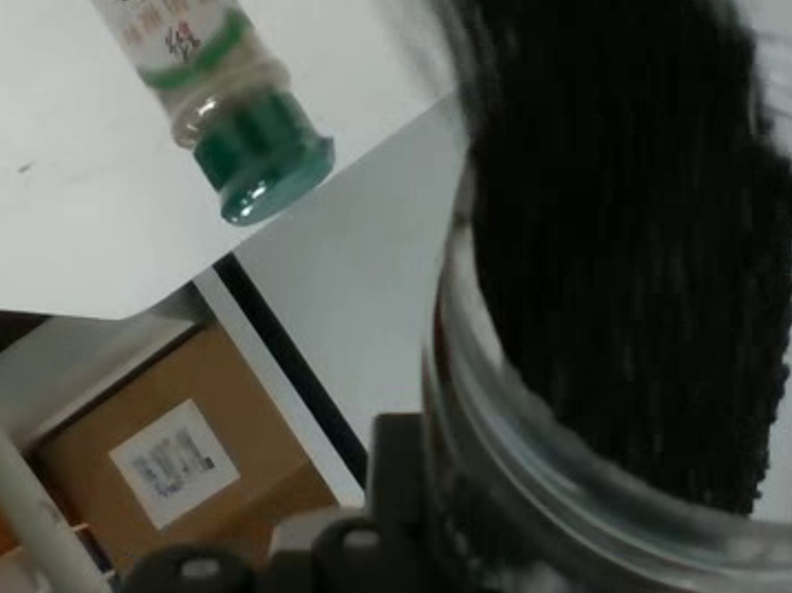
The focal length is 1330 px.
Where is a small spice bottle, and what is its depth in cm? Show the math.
Position in the image: (182, 29)
Edges: (137, 68), (238, 4)
Span in the image = √((238 - 137)² + (68 - 4)²) = 120 px
Physical span ≈ 3.3 cm
Distance = focal length × physical span / span in the image = 1330 × 3.3 / 120 = 36.6 cm
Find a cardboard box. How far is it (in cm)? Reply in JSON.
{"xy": [186, 457], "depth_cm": 134.2}
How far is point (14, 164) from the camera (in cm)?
51.4
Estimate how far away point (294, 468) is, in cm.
131.9
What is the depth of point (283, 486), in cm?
132.0
